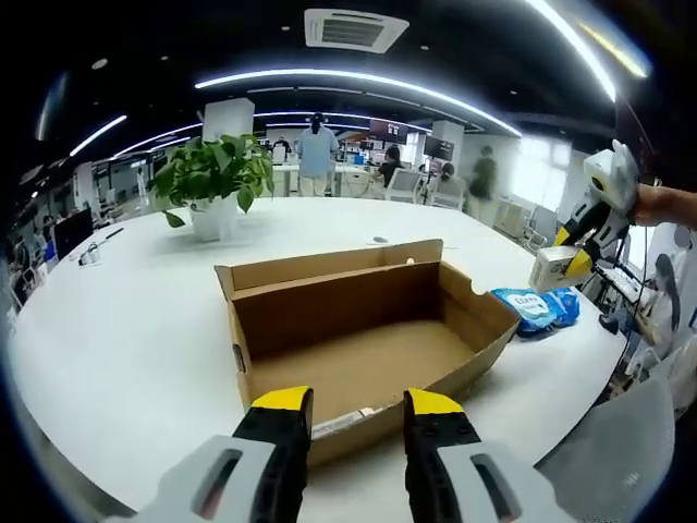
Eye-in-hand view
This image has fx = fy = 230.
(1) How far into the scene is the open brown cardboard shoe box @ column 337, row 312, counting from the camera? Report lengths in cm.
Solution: 28.1 centimetres
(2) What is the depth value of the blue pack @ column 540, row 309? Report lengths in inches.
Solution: 13.5 inches
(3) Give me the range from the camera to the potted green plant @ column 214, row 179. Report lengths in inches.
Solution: 16.3 inches
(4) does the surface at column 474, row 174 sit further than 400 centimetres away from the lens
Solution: No
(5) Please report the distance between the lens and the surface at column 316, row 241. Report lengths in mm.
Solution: 575 millimetres
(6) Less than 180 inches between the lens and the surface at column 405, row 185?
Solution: Yes
